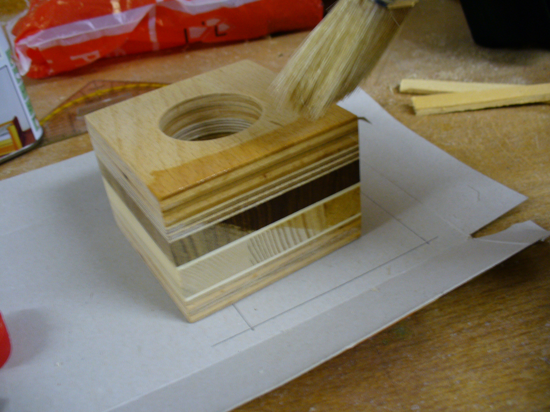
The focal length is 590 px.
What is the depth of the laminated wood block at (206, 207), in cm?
24.8
